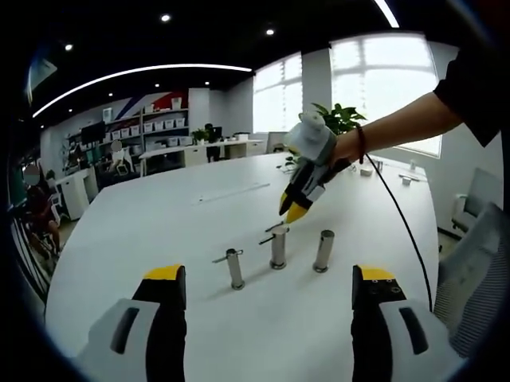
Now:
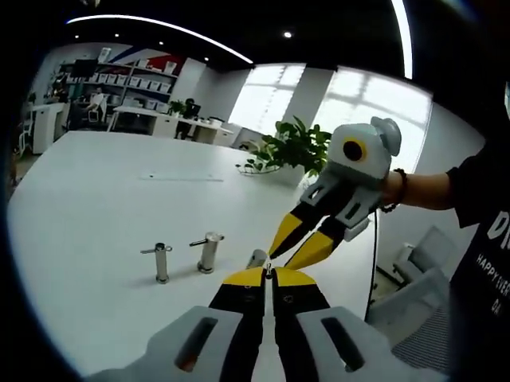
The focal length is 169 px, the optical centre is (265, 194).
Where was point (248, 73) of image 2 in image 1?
[252, 81]
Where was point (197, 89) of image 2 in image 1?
[211, 113]
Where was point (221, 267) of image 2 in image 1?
[291, 260]
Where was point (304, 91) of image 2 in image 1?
[310, 77]
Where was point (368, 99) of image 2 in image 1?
[371, 63]
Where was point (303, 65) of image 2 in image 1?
[298, 54]
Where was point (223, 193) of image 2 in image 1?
[274, 195]
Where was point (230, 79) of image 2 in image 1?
[238, 93]
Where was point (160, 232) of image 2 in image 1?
[225, 244]
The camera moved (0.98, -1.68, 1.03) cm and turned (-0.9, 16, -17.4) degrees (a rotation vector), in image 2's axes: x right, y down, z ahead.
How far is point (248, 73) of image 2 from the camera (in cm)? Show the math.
In image 1: (252, 81)
Lens distortion: too large to triangulate
Depth ≈ 384.1 cm
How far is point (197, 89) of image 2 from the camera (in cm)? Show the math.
In image 1: (211, 113)
Lens distortion: too large to triangulate
Depth ≈ 442.1 cm
